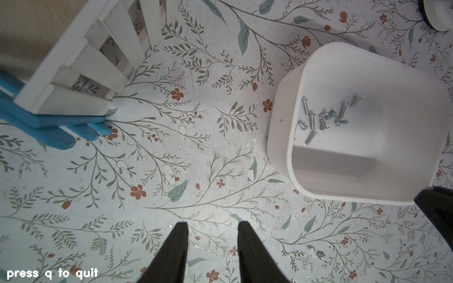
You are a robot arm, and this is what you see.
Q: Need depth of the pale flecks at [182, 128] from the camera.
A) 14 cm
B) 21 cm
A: B
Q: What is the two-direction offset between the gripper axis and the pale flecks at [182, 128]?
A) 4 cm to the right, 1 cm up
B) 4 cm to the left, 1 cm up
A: B
